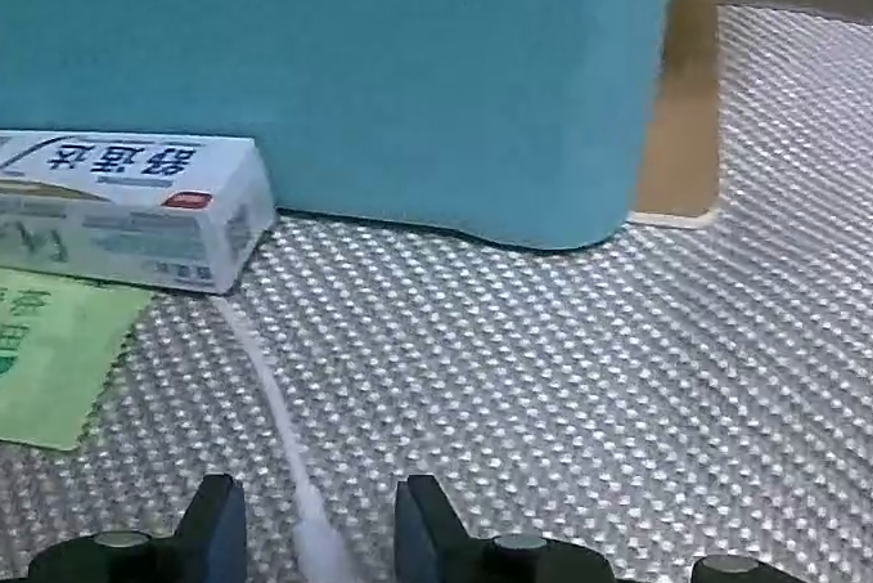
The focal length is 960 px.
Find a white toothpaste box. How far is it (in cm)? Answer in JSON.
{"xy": [162, 210], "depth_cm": 21.1}
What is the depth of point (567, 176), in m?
0.208
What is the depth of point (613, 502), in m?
0.172
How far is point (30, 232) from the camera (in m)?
0.232
